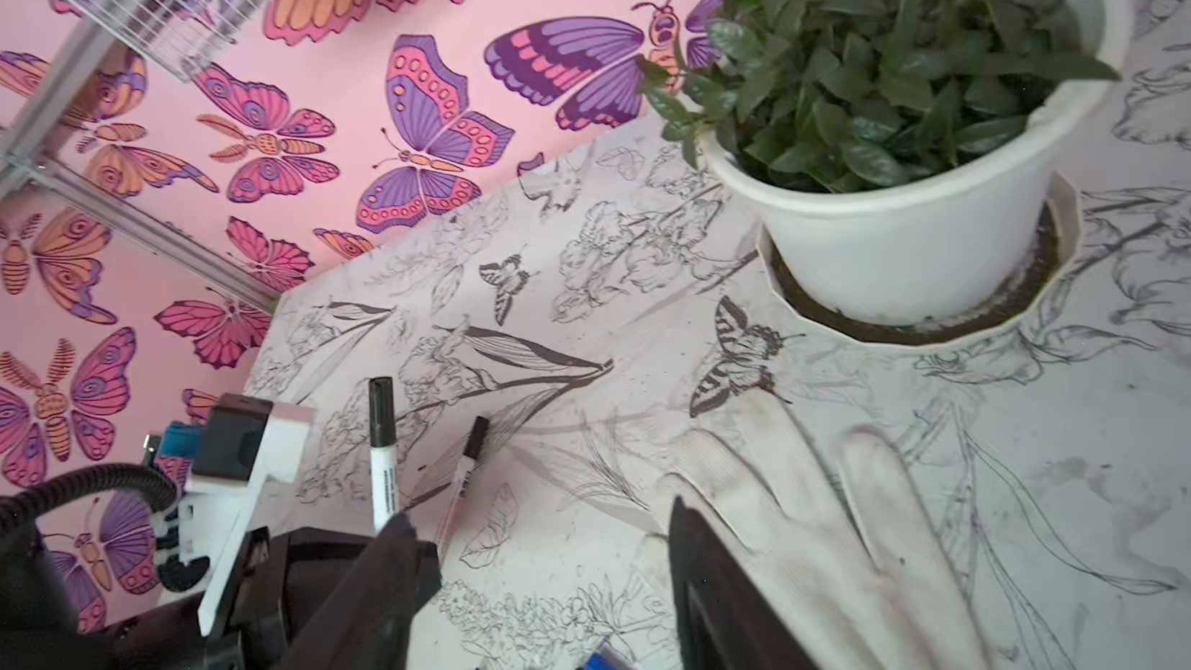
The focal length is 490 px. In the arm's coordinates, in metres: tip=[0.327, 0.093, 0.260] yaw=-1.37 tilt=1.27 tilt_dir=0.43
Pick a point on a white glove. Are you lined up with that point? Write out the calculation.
White glove: pixel (842, 560)
Going straight down, the gripper lands at: (827, 661)
Error right in the image: about 0.022 m
Error up in the image: about 0.038 m
Image right, in the arm's axes = (cos(yaw), sin(yaw)) = (cos(-1.37), sin(-1.37)) = (0.199, -0.980)
Image up, in the arm's axes = (-sin(yaw), cos(yaw)) = (0.980, 0.199)
Move = error right * image right + error up * image up = 0.022 * (0.199, -0.980) + 0.038 * (0.980, 0.199) = (0.042, -0.014) m
Goal = tip + move = (0.327, 0.093) + (0.042, -0.014) = (0.369, 0.079) m
Distance to move = sqrt(0.042^2 + (-0.014)^2) = 0.044 m
Lined up (within 0.02 m)? 0.044 >= 0.02, so no
